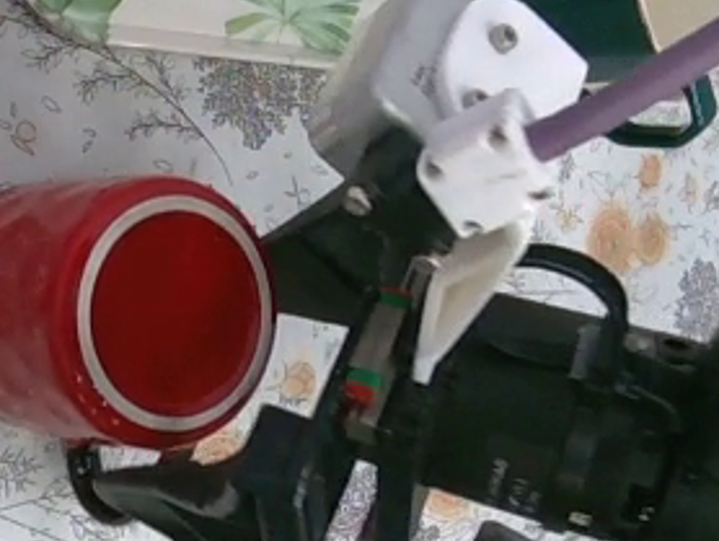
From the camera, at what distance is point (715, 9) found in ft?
1.47

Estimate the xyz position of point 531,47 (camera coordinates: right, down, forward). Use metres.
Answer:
(0.034, -0.045, 0.225)

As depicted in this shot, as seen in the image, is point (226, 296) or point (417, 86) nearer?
point (417, 86)

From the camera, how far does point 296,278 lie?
0.35 metres

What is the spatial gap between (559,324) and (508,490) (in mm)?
44

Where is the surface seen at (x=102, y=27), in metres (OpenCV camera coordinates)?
(-0.094, -0.088, 0.369)

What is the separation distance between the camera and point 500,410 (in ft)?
0.85

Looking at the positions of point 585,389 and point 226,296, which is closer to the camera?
point 585,389

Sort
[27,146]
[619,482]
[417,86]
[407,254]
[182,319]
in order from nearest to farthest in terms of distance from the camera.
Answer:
[417,86]
[407,254]
[619,482]
[182,319]
[27,146]

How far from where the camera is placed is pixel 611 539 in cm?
26.4

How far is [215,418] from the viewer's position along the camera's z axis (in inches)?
11.90

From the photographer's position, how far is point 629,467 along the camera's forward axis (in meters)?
0.25

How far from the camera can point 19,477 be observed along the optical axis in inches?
13.66

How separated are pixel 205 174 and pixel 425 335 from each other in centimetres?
19.2

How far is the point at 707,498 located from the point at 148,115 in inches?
9.50

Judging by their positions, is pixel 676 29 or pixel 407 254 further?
pixel 676 29

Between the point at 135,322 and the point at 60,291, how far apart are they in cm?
2.5

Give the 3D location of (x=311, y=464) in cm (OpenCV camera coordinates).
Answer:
(-1.1, 4.3, 22.2)

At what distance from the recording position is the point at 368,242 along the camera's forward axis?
326 mm

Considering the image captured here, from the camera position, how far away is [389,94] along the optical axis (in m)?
0.20

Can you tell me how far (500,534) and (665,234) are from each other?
20.98 inches

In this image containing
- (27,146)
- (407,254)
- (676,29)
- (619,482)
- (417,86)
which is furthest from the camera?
(676,29)

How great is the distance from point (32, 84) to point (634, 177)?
377mm
